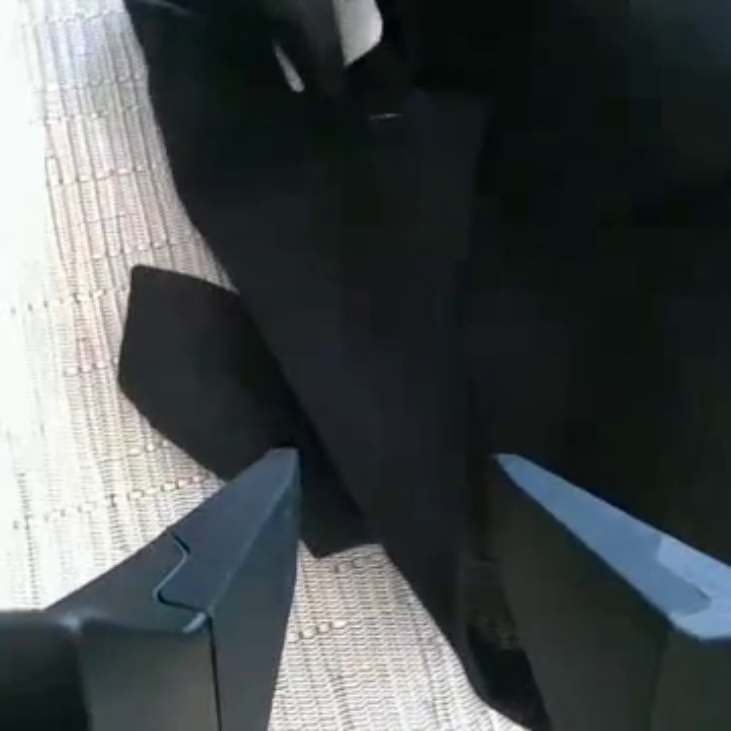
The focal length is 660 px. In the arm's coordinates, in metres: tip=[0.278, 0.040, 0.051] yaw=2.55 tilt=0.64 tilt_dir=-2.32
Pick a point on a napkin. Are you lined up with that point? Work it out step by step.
Napkin: at (604, 305)
Going straight down, the gripper lands at: (357, 501)
Gap right in the image ≈ 0.056 m
Gap up in the image ≈ 0.044 m
Image right, in the arm's axes = (cos(yaw), sin(yaw)) = (cos(2.55), sin(2.55)) = (-0.830, 0.558)
Image up, in the arm's axes = (-sin(yaw), cos(yaw)) = (-0.558, -0.830)
Move = gap right × image right + gap up × image up = 0.056 × (-0.830, 0.558) + 0.044 × (-0.558, -0.830) = (-0.071, -0.005) m
Target = tip + move = (0.278, 0.040) + (-0.071, -0.005) = (0.207, 0.035) m
Length of the move = √((-0.071)² + (-0.005)²) = 0.071 m
Lined up (within 0.02 m)? 0.071 ≥ 0.02, so no
